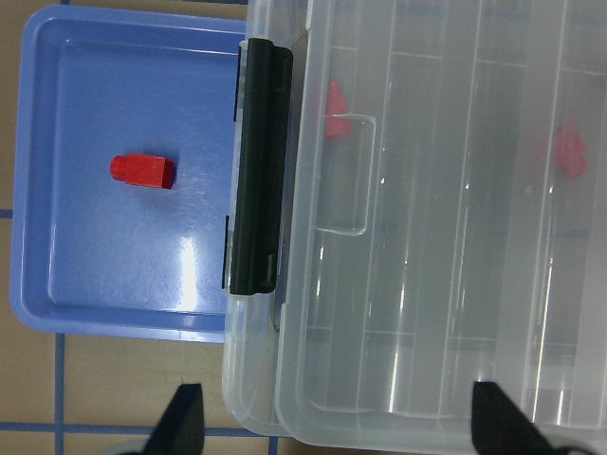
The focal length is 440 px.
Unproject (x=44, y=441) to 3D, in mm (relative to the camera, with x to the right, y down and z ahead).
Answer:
(-294, 239, 487)

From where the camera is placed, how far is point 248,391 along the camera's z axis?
0.32 meters

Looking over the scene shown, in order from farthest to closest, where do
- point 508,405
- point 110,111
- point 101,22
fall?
point 110,111 > point 101,22 > point 508,405

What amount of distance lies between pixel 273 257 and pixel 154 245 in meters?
0.22

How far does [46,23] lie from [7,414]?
422mm

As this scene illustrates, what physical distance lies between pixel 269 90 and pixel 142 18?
0.22 m

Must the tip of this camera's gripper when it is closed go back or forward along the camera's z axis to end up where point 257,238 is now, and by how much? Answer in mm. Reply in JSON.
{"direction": "forward", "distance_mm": 150}

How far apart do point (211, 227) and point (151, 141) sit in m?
0.11

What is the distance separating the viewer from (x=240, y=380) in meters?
0.31

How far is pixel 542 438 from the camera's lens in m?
0.11

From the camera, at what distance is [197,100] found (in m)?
0.47

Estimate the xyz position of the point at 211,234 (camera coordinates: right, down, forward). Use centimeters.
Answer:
(-10.6, 0.8, 48.1)

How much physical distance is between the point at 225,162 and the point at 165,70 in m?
0.12

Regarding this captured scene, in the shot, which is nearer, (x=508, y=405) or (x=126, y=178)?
(x=508, y=405)

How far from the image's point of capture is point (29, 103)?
0.44 meters

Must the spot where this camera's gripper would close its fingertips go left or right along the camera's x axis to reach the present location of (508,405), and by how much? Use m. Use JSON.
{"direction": "right", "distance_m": 0.046}

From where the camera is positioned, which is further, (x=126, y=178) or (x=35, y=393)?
(x=35, y=393)

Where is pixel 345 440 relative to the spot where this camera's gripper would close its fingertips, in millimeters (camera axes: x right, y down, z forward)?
(14, 88, 141)

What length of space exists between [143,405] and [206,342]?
100mm

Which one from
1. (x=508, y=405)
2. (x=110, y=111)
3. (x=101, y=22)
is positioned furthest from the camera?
(x=110, y=111)

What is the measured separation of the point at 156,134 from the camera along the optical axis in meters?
0.47

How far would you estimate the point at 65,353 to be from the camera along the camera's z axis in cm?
48.1

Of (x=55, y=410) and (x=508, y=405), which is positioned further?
(x=55, y=410)

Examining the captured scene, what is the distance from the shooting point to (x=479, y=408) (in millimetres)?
138

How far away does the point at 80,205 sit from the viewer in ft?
1.55

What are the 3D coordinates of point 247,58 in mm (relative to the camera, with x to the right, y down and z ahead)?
(-42, -117, 304)

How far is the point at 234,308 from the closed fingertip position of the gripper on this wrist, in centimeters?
16.3
